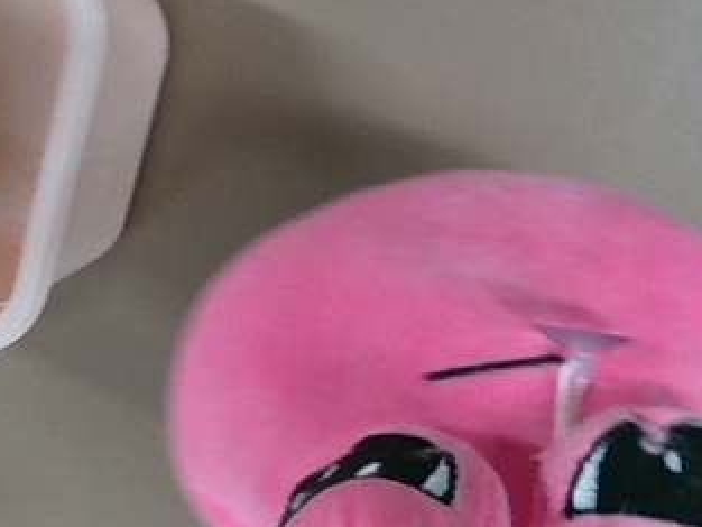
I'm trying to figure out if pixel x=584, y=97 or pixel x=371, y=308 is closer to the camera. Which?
Pixel x=371, y=308 sits closer.
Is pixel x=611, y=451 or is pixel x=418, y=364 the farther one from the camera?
Probably pixel x=418, y=364.
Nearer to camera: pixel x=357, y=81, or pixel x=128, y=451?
Pixel x=357, y=81 is closer.
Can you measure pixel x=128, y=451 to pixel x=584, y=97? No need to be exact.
~40 cm
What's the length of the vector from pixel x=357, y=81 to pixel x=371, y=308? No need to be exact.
Around 30 cm, point to point.
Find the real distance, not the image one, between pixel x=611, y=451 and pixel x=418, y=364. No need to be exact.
7 cm
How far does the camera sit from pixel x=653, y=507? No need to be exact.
About 18 cm from the camera.
